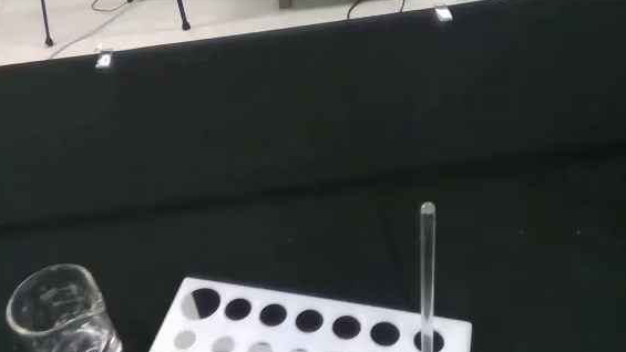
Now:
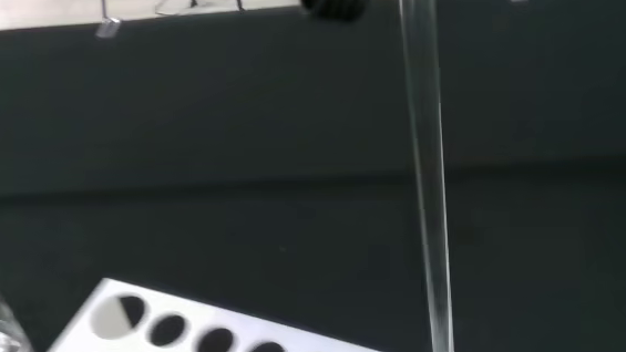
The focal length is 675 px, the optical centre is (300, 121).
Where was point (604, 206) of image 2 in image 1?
[518, 190]
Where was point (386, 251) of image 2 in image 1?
[367, 237]
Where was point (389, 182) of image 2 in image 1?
[362, 182]
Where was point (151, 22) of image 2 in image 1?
[142, 52]
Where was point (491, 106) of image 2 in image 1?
[432, 115]
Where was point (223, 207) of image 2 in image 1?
[238, 212]
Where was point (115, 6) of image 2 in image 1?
[51, 3]
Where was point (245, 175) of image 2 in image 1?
[250, 185]
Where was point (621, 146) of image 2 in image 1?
[528, 143]
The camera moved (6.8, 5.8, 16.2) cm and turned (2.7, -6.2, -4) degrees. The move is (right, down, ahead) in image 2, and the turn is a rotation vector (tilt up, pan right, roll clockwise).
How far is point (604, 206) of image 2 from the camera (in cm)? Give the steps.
Match in image 1: (518, 190)
Lens distortion: small
Corrected for the turn = (518, 190) rotated by (-2.7, 6.2, 4) degrees = (597, 244)
Disparity in y = 244 - 206 = 38 px
Pixels from centre = 244 - 121 = 123 px
Depth = (focal length * move down - pixels from centre * move ahead) / disparity = (675 * 5.8 - 123 * 16.2) / 38 = (3915 - 1992.6) / 38 = 1922.4 / 38 = 50.6 cm
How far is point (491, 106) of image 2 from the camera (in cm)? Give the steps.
Match in image 1: (432, 115)
Lens distortion: small
Corrected for the turn = (432, 115) rotated by (-2.7, 6.2, 4) degrees = (509, 159)
Disparity in y = 159 - 106 = 53 px
Pixels from centre = 159 - 121 = 38 px
Depth = (focal length * move down - pixels from centre * move ahead) / disparity = (675 * 5.8 - 38 * 16.2) / 53 = (3915 - 615.6) / 53 = 3299.4 / 53 = 62.3 cm
